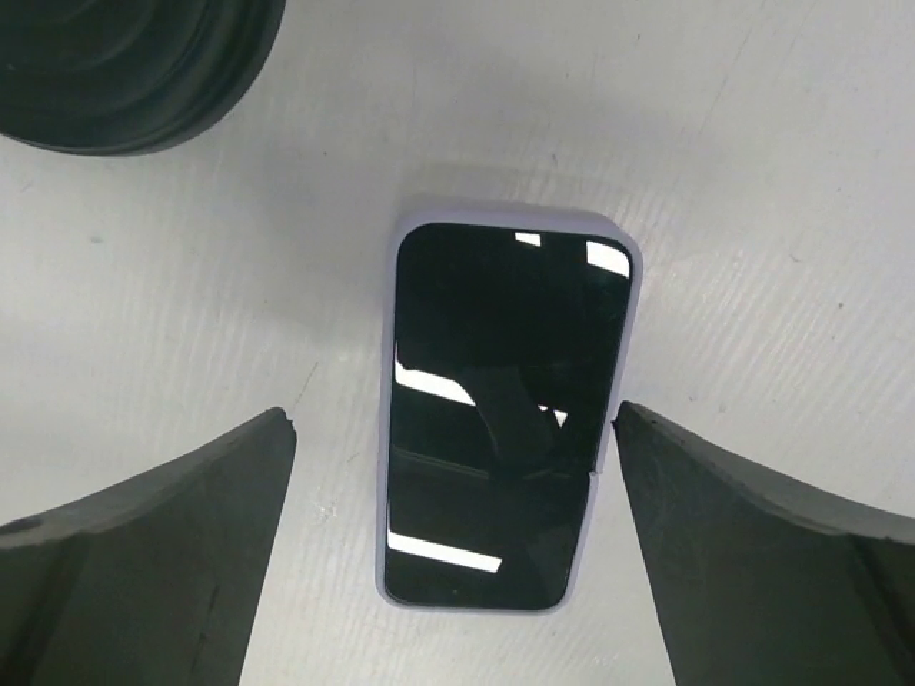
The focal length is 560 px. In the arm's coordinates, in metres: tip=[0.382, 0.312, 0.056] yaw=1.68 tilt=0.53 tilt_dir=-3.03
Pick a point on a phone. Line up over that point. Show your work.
Phone: pixel (512, 299)
Where the gripper would land: (455, 377)
Error right in the picture ~ 0.017 m
Error up in the picture ~ 0.025 m
Picture right, in the arm's axes = (cos(yaw), sin(yaw)) = (cos(1.68), sin(1.68)) = (-0.109, 0.994)
Picture up, in the arm's axes = (-sin(yaw), cos(yaw)) = (-0.994, -0.109)
Move = error right * picture right + error up * picture up = 0.017 * (-0.109, 0.994) + 0.025 * (-0.994, -0.109) = (-0.027, 0.014) m
Target = tip + move = (0.382, 0.312) + (-0.027, 0.014) = (0.355, 0.326) m
Length of the move = sqrt((-0.027)**2 + 0.014**2) = 0.030 m
Lined up before the move (within 0.02 m)? 0.030 >= 0.02, so no
